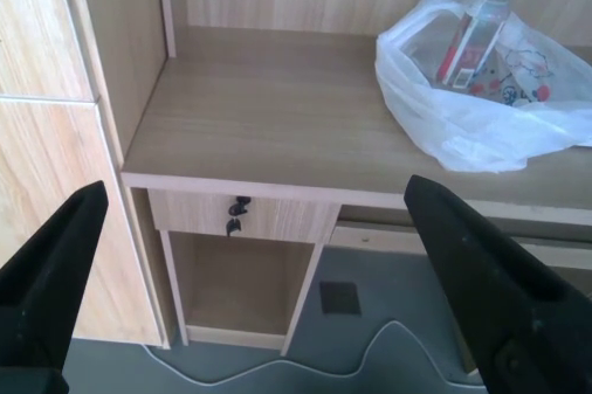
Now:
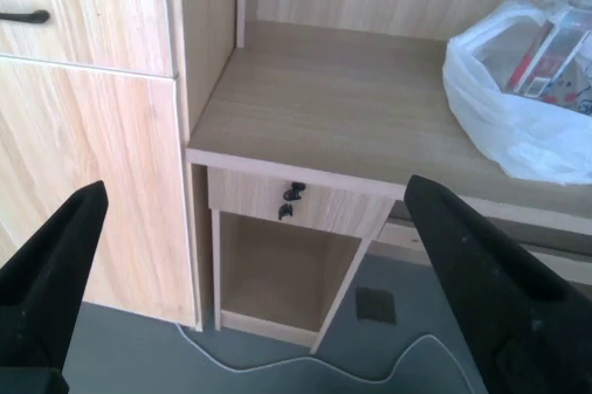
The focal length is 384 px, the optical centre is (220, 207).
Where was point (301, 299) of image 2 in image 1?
[265, 304]
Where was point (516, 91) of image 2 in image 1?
[445, 83]
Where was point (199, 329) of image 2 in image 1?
[166, 347]
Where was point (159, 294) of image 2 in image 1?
[118, 318]
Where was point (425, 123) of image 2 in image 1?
[363, 121]
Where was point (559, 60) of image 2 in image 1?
[481, 51]
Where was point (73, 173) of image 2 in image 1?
[4, 208]
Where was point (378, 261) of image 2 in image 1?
[338, 253]
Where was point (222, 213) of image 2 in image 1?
[171, 233]
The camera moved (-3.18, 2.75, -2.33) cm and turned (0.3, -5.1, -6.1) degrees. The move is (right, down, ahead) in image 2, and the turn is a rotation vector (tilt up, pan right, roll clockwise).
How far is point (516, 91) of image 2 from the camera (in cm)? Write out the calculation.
Same point in image 1: (445, 83)
Lens distortion: small
Corrected for the turn = (445, 83) rotated by (-0.3, 5.1, 6.1) degrees = (506, 106)
Shift in y = 106 - 91 = 15 px
Pixels from centre = 106 - 207 = -101 px
Depth = (focal length * move down - pixels from centre * move ahead) / shift = (384 * 2.75 - (-101) * (-2.33)) / 15 = (1056 - 235.33) / 15 = 820.67 / 15 = 54.7 cm
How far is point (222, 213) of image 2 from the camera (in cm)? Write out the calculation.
Same point in image 1: (171, 233)
Lens distortion: small
Corrected for the turn = (171, 233) rotated by (-0.3, 5.1, 6.1) degrees = (203, 231)
Shift in x = 203 - 222 = -19 px
Pixels from centre = 203 - 220 = -17 px
Depth = (focal length * move right - pixels from centre * move ahead) / shift = (384 * (-3.18) - (-17) * (-2.33)) / (-19) = (-1221.12 - 39.61) / (-19) = -1260.73 / (-19) = 66.4 cm
